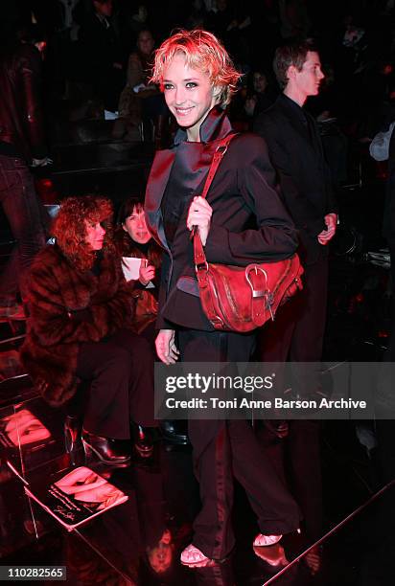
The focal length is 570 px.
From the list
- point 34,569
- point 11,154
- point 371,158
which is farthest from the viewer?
point 371,158

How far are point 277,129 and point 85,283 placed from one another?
1249 millimetres

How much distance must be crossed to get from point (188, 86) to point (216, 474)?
4.33ft

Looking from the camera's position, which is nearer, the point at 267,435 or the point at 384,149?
the point at 267,435

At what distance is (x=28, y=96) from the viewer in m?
4.55

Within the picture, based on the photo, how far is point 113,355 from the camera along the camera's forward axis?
287 centimetres

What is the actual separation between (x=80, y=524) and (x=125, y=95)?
5916 millimetres

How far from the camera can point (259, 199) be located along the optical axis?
5.82 feet

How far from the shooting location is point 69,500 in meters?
2.62

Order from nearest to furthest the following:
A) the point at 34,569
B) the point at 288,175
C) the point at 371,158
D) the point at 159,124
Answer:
the point at 34,569 → the point at 288,175 → the point at 159,124 → the point at 371,158

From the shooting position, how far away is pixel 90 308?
2934 mm

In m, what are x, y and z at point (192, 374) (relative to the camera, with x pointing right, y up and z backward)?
(-0.02, -0.29, -2.02)

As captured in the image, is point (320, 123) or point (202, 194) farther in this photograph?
point (320, 123)

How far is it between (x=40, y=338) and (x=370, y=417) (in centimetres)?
190

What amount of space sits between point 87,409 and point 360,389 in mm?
1698

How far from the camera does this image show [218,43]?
187 cm

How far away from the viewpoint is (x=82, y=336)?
114 inches

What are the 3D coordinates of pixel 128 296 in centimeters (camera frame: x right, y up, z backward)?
(-37, -2, -311)

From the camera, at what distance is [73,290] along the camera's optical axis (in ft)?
9.43

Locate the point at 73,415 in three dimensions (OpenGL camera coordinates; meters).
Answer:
(-0.65, -0.64, -3.01)

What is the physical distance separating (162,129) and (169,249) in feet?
16.1

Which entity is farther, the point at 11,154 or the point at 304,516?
the point at 11,154

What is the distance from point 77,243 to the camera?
9.46 ft
